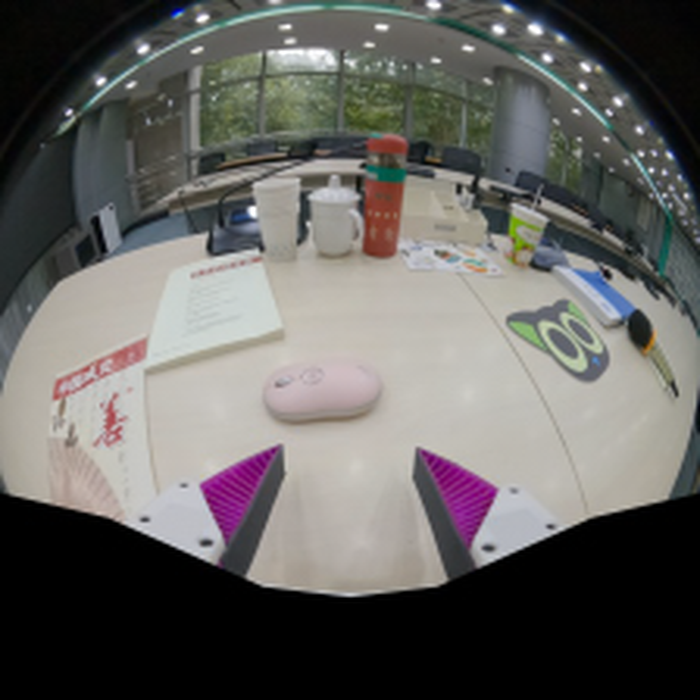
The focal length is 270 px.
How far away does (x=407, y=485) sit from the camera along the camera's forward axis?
0.195 m

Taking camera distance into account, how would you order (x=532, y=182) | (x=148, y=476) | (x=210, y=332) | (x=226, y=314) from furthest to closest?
(x=532, y=182) → (x=226, y=314) → (x=210, y=332) → (x=148, y=476)

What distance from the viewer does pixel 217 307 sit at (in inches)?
13.14

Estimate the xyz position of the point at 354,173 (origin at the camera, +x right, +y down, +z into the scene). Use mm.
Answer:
(24, -997, 1322)

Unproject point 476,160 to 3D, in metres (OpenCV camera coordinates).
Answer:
(1.474, -2.199, 2.355)

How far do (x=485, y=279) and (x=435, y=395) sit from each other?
0.296 m

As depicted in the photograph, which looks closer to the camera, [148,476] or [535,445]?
[148,476]

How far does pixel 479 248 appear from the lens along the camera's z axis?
0.553 meters

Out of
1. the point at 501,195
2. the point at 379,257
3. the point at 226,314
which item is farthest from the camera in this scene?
the point at 501,195

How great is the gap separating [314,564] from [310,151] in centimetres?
285.4

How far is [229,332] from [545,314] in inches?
19.06

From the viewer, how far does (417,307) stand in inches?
14.36

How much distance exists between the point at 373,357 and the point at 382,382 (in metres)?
0.035

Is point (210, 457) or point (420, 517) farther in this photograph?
point (210, 457)

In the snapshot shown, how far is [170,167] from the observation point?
126.97 inches

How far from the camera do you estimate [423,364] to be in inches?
11.42

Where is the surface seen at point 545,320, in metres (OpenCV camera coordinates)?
(0.321, -0.048, 0.365)

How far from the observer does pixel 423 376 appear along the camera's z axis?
10.92 inches

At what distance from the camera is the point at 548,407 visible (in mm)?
246

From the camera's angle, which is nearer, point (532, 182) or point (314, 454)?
point (314, 454)

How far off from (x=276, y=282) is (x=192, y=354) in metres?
0.179

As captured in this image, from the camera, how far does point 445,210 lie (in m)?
0.551

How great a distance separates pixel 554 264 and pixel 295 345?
0.645 m
